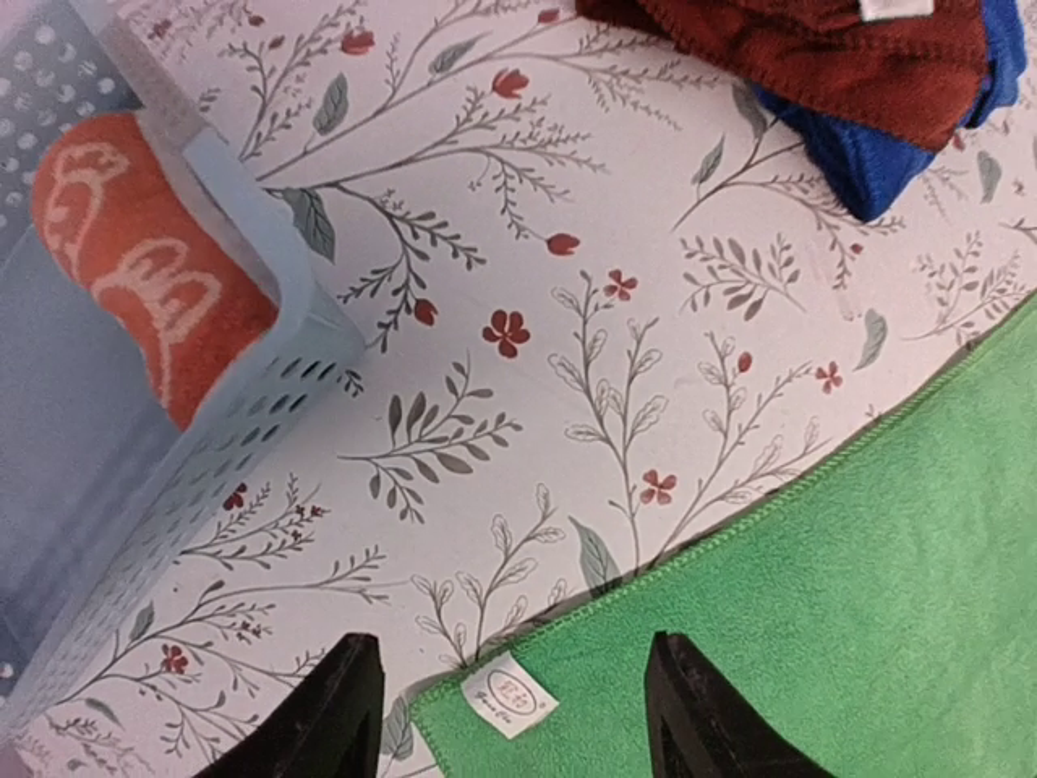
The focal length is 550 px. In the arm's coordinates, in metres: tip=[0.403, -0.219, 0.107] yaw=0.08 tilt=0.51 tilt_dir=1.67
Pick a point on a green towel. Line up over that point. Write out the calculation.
Green towel: at (866, 607)
Spot straight below the gripper: (519, 542)
Offset right in the image ≈ 0.148 m
Offset up in the image ≈ -0.039 m
Image right, in the arm's axes = (cos(yaw), sin(yaw)) = (cos(0.08), sin(0.08)) = (0.997, 0.080)
Image up, in the arm's axes = (-sin(yaw), cos(yaw)) = (-0.080, 0.997)
Move = offset right * image right + offset up * image up = 0.148 * (0.997, 0.080) + (-0.039) * (-0.080, 0.997) = (0.151, -0.027) m
Target = tip + move = (0.403, -0.219) + (0.151, -0.027) = (0.554, -0.246) m
Distance to move = sqrt(0.151^2 + (-0.027)^2) = 0.153 m
Lined up before the move (within 0.02 m)? 0.153 >= 0.02, so no
